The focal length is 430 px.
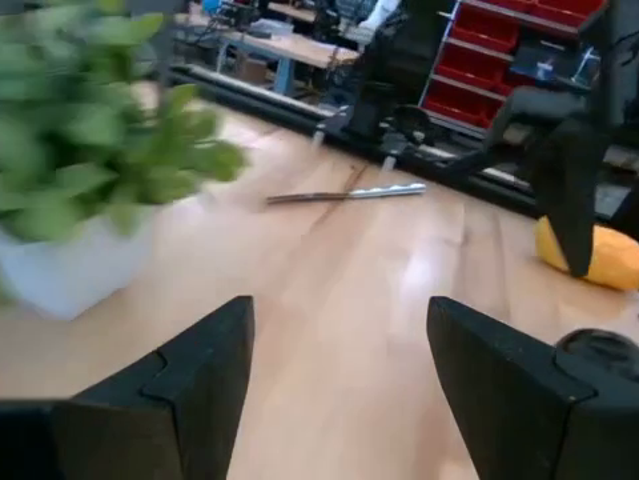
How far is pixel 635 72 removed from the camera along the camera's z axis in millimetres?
255

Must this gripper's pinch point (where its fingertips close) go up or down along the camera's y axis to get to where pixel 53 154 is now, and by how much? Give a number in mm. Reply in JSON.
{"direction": "up", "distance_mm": 55}

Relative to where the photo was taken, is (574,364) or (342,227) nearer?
(574,364)

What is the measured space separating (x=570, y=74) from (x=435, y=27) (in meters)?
3.430

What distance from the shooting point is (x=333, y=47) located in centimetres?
226.8

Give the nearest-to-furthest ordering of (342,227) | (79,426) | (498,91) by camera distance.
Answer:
(79,426)
(342,227)
(498,91)

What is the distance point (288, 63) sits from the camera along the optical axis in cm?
209.5

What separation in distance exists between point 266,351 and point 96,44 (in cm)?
17.6

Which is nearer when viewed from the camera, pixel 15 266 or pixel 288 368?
pixel 15 266

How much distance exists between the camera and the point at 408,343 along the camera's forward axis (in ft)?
0.966

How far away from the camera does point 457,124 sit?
3881mm

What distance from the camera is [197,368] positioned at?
67 millimetres

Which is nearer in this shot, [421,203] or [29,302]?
[29,302]

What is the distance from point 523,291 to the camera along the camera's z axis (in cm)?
40.2

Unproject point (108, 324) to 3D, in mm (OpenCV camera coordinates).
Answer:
(-118, 47, 236)

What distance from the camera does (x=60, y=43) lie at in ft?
0.497

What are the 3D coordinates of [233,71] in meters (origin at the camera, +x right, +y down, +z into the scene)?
(-0.710, -1.388, 3.540)

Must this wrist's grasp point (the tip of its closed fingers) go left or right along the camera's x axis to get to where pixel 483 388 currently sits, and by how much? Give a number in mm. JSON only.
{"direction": "right", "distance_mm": 24}

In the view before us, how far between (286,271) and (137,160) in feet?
0.545

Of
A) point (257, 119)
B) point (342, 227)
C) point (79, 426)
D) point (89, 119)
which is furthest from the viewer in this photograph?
point (257, 119)

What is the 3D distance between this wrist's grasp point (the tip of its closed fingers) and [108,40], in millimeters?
137

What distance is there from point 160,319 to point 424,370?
0.167 meters

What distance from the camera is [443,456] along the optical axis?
0.738ft

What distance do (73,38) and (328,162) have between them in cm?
41.9

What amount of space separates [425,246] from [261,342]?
8.93 inches

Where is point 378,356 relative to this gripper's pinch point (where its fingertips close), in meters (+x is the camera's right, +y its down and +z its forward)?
(0.031, 0.054, 0.165)

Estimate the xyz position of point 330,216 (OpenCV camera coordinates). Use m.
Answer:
(0.011, -0.023, 0.428)
